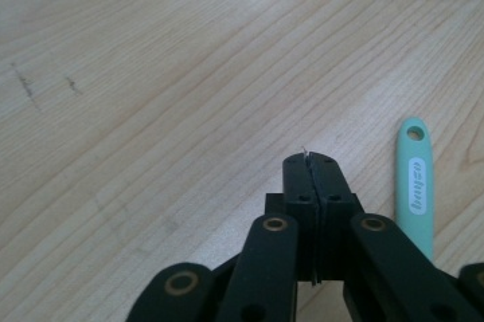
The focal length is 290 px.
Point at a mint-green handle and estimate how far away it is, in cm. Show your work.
Location: (414, 167)
Edge pixels: (397, 189), (433, 189)
Apparent span = 433 − 397 = 36 px
Actual span ≈ 1.5 cm
Distance from the camera = focal length × actual span / apparent span = 290 × 1.5 / 36 = 12.1 cm
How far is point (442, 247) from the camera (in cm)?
12.0
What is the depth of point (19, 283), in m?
0.128
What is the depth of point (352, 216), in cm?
7.6
